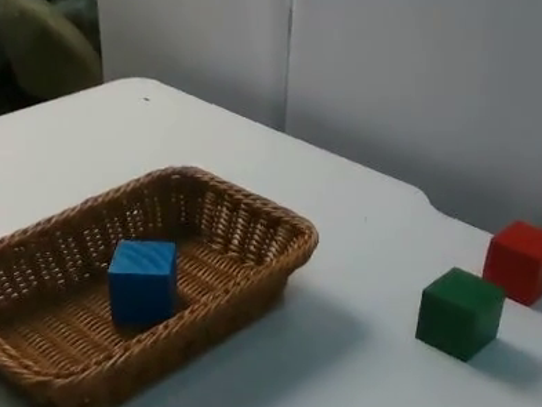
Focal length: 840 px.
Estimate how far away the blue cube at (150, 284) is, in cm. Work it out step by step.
Physical size ~ 5.4 cm
Edge pixels: (108, 284), (175, 284)
Apparent size = 175 - 108 = 67 px
Distance from the camera = focal length * physical size / apparent size = 840 * 5.4 / 67 = 67.7 cm
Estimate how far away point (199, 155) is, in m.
1.00
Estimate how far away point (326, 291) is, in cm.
76.6
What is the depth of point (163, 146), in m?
1.01
